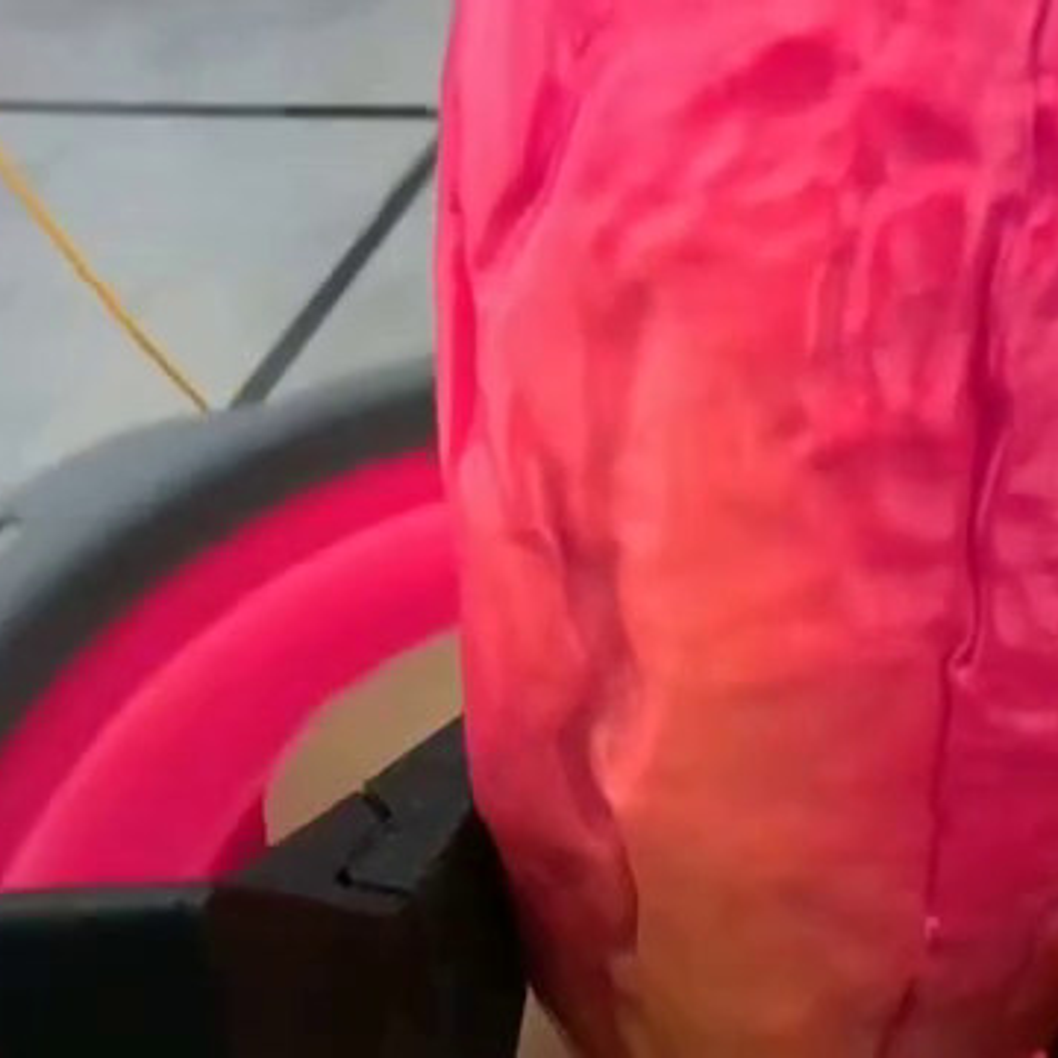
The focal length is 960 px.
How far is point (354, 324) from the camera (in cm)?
200.4
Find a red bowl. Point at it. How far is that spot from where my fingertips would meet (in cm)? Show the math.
Where the fingertips would meet: pixel (757, 705), depth ≈ 11.0 cm
Red bowl: pixel (163, 706), depth ≈ 16.8 cm
Forward = object depth − fingertip depth = 16.8 − 11.0 = 5.8 cm
Right of the fingertips ≈ -10.0 cm
Down from the fingertips ≈ 1.1 cm
Straight-line distance = √(forward² + right² + down²) = √(5.8² + (-10.0)² + 1.1²) = 11.6 cm
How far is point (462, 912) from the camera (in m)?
0.065
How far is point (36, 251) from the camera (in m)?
2.384
